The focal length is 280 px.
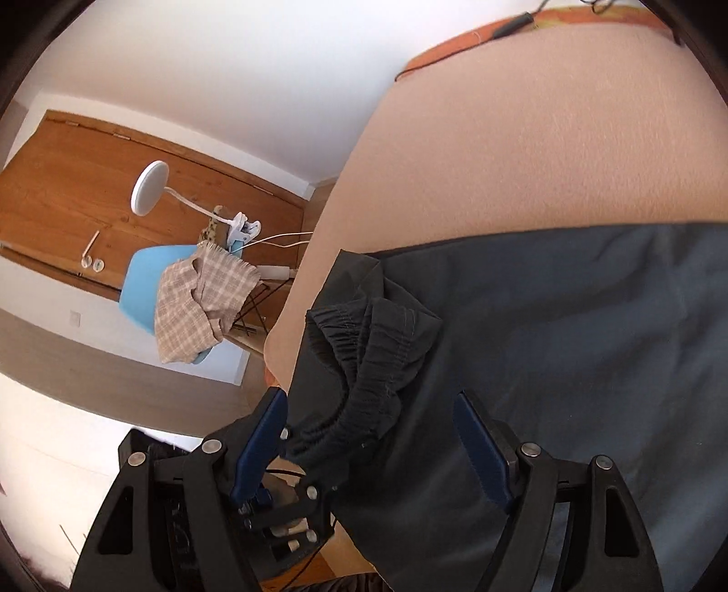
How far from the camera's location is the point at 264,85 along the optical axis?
1.846 feet

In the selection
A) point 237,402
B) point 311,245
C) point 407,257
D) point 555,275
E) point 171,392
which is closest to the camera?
point 555,275

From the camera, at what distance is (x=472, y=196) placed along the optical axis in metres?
0.171

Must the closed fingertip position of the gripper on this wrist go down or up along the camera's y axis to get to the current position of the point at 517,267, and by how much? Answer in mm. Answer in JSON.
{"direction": "up", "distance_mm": 62}

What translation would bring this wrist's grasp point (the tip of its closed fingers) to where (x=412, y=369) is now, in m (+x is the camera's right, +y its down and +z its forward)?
(0.026, -0.005, 0.032)

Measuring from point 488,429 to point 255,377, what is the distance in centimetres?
153.4

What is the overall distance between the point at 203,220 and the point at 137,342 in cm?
78.8

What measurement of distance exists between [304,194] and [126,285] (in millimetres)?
977

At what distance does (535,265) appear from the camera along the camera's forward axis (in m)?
0.124

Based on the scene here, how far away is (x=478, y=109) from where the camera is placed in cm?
18.1

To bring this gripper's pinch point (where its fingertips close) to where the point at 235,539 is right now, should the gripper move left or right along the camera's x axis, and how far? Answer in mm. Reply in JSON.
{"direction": "left", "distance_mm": 30}

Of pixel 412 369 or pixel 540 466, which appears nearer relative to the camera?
pixel 540 466

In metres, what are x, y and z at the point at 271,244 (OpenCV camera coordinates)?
(-0.438, -0.329, 1.219)

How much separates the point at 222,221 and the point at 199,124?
0.840 metres

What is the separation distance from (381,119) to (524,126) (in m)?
0.249

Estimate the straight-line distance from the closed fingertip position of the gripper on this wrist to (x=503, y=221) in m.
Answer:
0.125

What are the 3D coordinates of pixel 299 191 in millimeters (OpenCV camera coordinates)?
(-352, -645, 1333)

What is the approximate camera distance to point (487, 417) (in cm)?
8.5

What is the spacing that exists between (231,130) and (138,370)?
1.287 m

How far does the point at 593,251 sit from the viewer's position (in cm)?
9.8

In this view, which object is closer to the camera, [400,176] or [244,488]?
[244,488]

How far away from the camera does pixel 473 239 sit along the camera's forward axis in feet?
0.525

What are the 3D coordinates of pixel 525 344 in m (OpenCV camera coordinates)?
(0.078, 0.014, 0.121)

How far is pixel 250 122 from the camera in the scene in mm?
816

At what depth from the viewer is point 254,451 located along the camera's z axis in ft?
0.240

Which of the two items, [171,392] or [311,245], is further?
[171,392]

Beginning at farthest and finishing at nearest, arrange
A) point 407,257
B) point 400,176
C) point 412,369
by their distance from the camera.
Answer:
point 400,176 > point 407,257 > point 412,369
